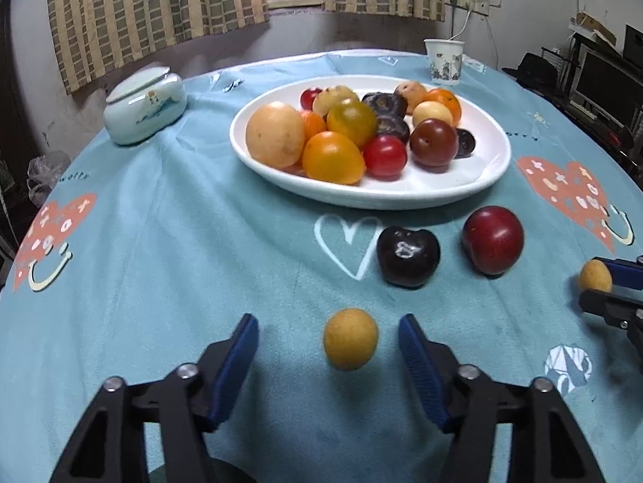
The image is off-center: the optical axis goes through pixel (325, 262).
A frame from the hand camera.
- Provide the 3D position vector of the paper cup in the camera's frame, axes x forward, y left, z up, in cm.
= (34.6, -19.6, 30.9)
- What are the coordinates, in cm, of the pale lidded ceramic jar in a camera-centered frame with axes x forward, y left, z up?
= (26.2, 23.7, 18.8)
